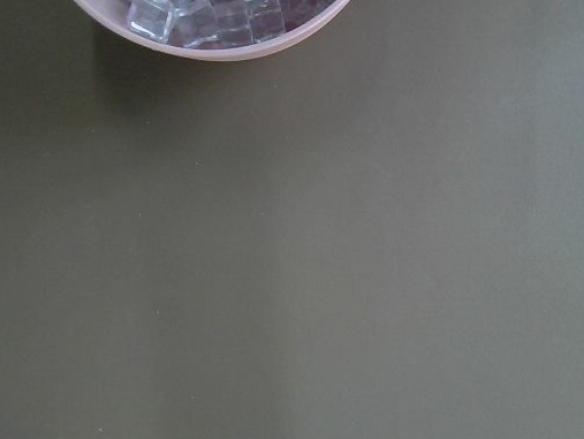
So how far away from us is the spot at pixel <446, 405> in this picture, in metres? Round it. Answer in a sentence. The spot at pixel <446, 405> is at a depth of 0.37 metres.
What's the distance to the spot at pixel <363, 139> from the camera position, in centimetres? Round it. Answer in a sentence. The spot at pixel <363, 139> has a depth from the camera of 37 centimetres.
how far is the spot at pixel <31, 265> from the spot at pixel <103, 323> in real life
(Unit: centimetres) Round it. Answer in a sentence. The straight-line distance between the spot at pixel <103, 323> and the spot at pixel <31, 265> is 7 centimetres.
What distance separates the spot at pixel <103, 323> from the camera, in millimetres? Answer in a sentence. From the lens, the spot at pixel <103, 323> is about 387 millimetres away.
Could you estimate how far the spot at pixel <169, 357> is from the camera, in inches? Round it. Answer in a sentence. The camera is separated from the spot at pixel <169, 357> by 15 inches.
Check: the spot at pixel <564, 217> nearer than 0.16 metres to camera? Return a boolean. False
